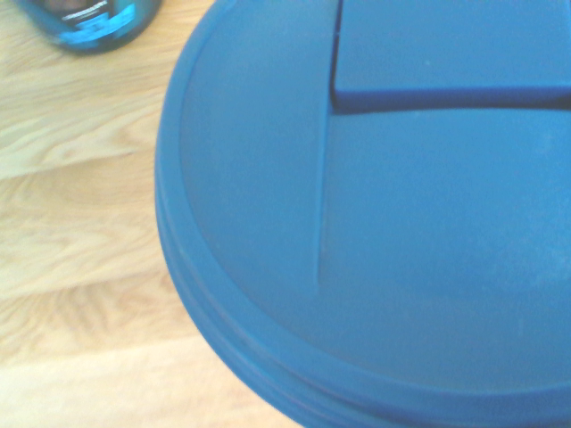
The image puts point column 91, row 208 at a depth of 379 mm.
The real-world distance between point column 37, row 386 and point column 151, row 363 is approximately 75 mm.
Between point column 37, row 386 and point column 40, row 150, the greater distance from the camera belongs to point column 40, row 150.
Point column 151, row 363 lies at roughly 332 mm from the camera.
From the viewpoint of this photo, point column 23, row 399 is 339 mm away.
